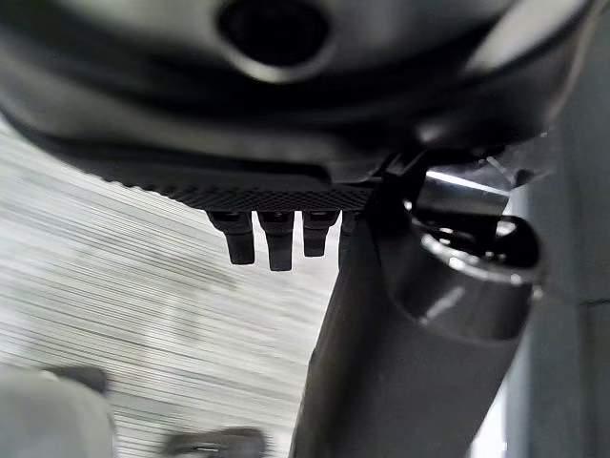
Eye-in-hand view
| closest to lens, point (94, 215) or point (283, 240) | point (283, 240) |
| closest to lens, point (54, 292) or point (496, 363) | point (496, 363) |
| closest to lens, point (228, 209) or point (71, 153) | point (71, 153) |
| camera-to-point (231, 233) distance (cm) | 14 |
| spatial distance point (228, 209) to point (231, 233) (cm) | 4 |
